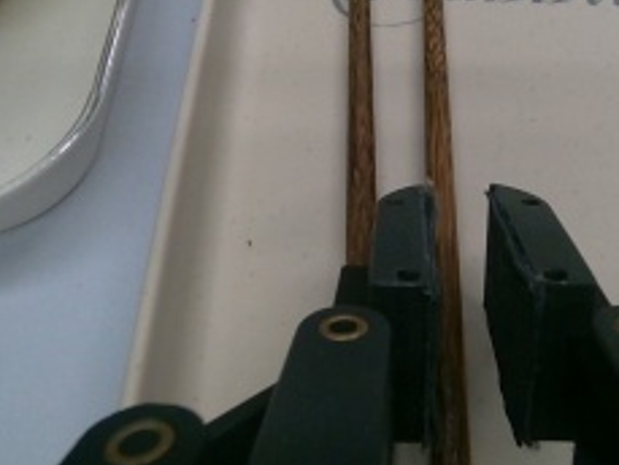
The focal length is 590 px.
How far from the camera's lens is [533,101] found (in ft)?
0.445

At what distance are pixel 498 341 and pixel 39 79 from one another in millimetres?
121

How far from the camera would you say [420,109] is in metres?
0.136

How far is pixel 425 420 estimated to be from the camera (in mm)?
77

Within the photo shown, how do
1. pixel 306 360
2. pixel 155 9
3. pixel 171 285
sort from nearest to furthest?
1. pixel 306 360
2. pixel 171 285
3. pixel 155 9

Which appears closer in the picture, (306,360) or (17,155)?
(306,360)

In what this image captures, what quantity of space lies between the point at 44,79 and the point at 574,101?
127 millimetres

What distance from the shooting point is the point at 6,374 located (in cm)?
11.4

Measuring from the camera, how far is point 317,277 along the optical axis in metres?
0.117

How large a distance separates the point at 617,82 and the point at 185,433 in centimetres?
13.1

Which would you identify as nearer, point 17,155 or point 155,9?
point 17,155

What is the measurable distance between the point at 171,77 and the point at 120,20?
0.019 m

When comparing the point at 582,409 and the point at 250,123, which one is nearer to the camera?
the point at 582,409

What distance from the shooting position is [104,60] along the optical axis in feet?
0.463

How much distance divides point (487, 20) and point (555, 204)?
0.058 meters

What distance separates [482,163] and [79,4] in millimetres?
111

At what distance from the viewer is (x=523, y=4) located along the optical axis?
0.499 feet

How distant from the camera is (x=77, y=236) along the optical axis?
0.417 ft

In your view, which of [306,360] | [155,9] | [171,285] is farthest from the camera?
[155,9]

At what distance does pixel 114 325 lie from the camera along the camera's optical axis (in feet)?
0.385

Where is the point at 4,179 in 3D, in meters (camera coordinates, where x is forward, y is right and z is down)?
(0.132, -0.063, -0.011)

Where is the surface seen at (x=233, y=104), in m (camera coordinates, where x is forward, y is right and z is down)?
(0.139, -0.017, -0.030)

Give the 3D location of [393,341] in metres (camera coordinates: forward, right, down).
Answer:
(0.074, 0.011, 0.014)
